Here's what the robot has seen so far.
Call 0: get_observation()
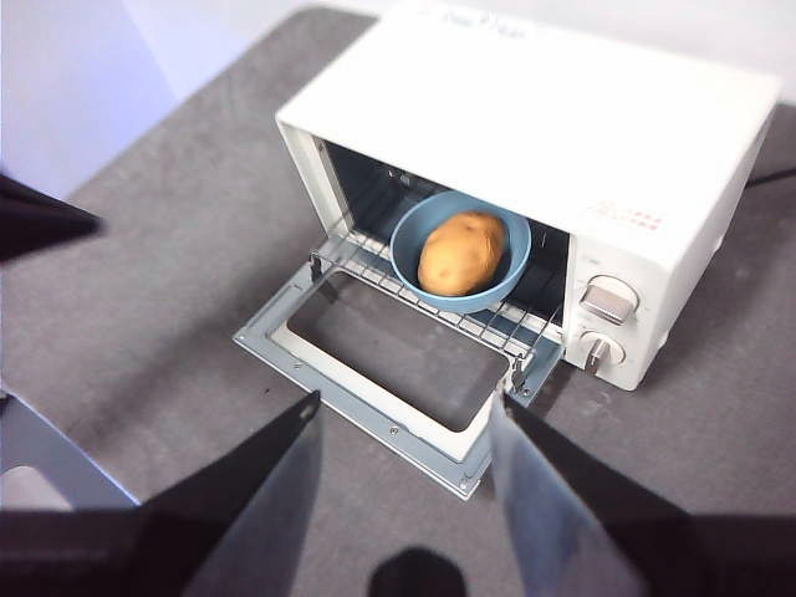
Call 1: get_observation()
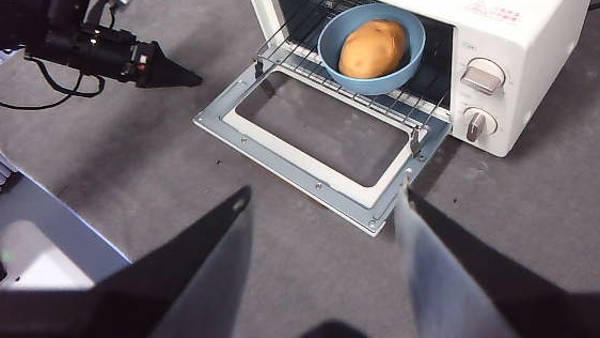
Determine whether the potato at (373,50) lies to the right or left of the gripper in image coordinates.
Right.
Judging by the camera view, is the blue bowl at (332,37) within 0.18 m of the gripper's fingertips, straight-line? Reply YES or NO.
NO.
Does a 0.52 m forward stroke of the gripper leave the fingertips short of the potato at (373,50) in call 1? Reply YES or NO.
NO.
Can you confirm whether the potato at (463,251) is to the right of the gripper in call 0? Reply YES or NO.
YES.
